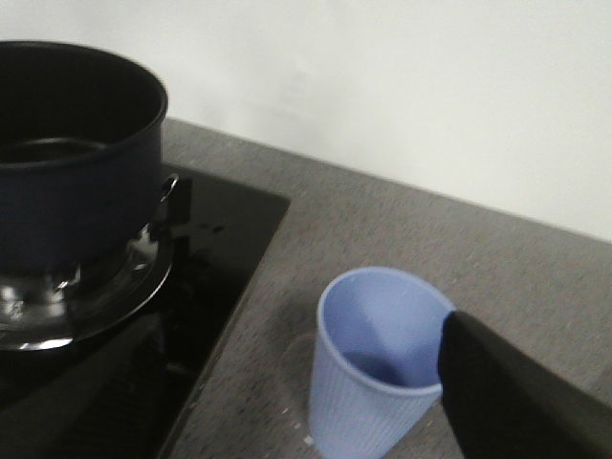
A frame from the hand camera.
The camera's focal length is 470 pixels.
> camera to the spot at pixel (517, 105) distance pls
48 centimetres
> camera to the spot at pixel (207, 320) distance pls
36 centimetres
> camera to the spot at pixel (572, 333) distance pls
43 centimetres
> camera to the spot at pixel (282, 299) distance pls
40 centimetres
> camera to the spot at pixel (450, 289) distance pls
45 centimetres
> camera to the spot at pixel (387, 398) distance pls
23 centimetres
